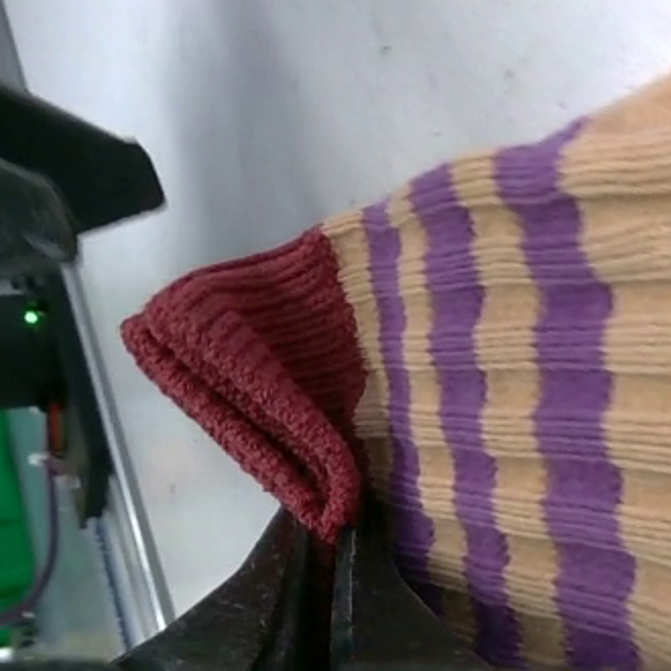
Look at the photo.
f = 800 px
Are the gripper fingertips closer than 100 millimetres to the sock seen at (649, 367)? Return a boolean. true
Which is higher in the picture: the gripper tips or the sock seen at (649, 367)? the sock seen at (649, 367)
